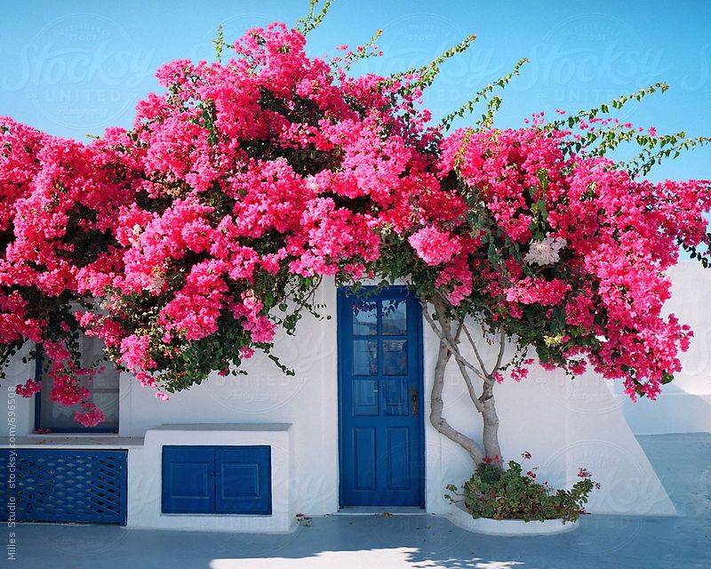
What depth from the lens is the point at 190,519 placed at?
6.21 m

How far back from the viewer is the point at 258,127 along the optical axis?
5.62 metres

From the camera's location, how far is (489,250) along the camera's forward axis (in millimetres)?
5113

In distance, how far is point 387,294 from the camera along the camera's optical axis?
6906 mm

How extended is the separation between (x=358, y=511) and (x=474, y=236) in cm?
298

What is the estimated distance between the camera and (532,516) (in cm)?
602

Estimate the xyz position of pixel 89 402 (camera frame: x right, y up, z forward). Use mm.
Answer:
(-2431, -1076, 6539)

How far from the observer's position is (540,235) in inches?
203

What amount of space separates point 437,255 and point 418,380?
7.18 ft

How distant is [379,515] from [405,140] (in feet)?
11.2

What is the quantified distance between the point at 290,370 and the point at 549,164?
285cm

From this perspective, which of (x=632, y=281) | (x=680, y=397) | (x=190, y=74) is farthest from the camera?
(x=680, y=397)

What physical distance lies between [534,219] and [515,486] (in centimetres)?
235

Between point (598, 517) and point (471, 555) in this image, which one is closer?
point (471, 555)

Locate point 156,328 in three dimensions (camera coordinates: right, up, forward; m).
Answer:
(-1.47, -0.33, 5.31)

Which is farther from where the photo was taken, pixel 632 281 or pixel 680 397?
pixel 680 397

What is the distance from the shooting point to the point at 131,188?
596cm

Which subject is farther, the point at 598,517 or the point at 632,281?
the point at 598,517

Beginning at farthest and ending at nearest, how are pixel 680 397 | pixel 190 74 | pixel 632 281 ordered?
1. pixel 680 397
2. pixel 190 74
3. pixel 632 281

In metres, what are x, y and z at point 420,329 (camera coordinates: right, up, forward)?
(0.63, -0.43, 6.89)

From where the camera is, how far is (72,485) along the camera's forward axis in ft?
20.9

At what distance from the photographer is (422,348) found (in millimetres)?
6832

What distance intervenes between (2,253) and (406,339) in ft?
11.9
